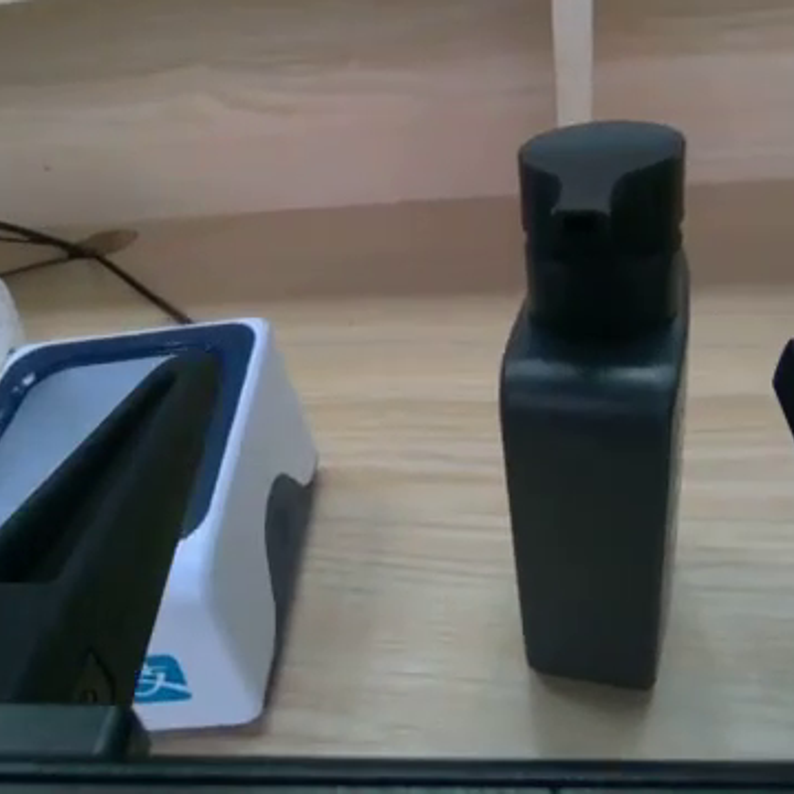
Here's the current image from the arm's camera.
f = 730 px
Operator: how wide is the bottle @ (594, 486), more than 20 mm?
Robot: yes
